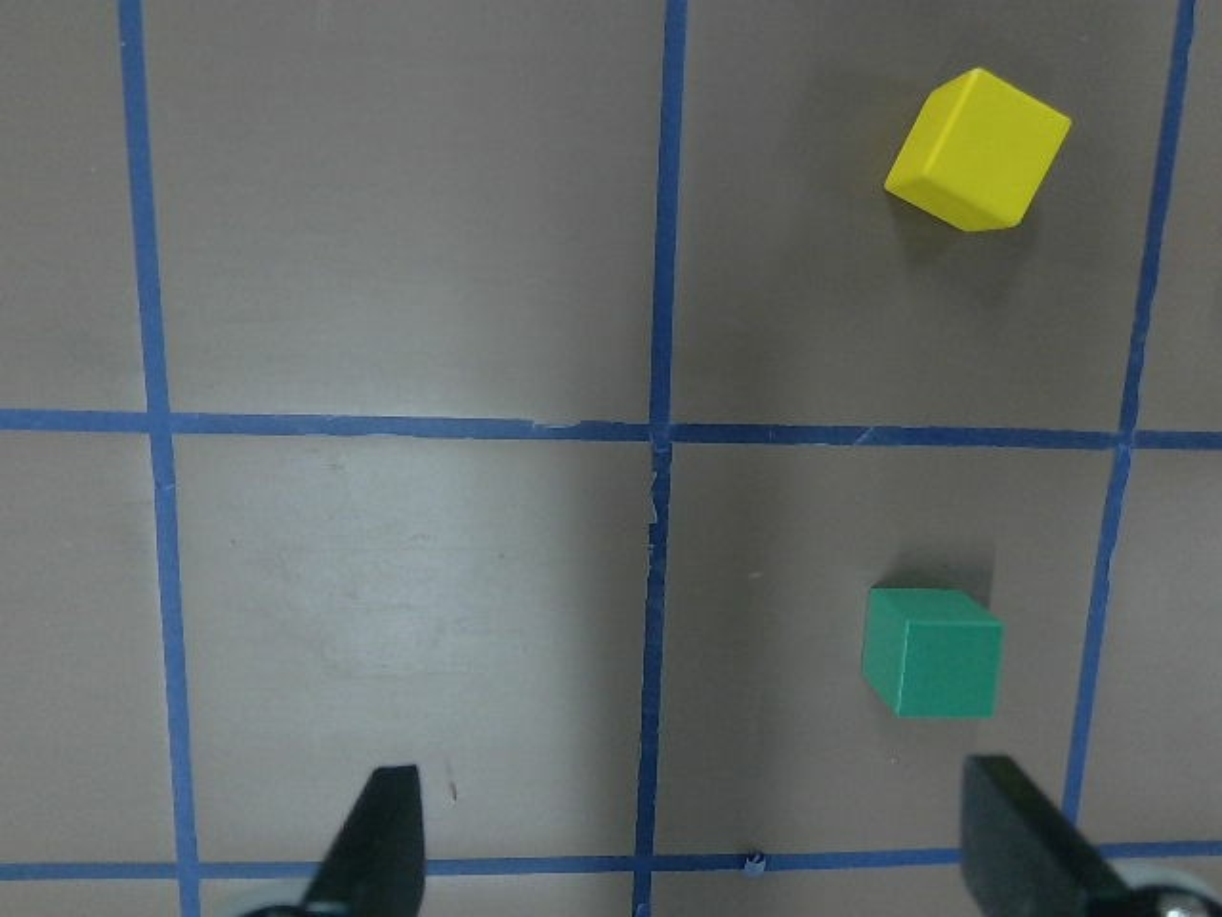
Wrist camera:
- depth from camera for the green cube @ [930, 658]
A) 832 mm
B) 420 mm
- B) 420 mm
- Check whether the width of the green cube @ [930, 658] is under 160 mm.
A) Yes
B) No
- A) Yes
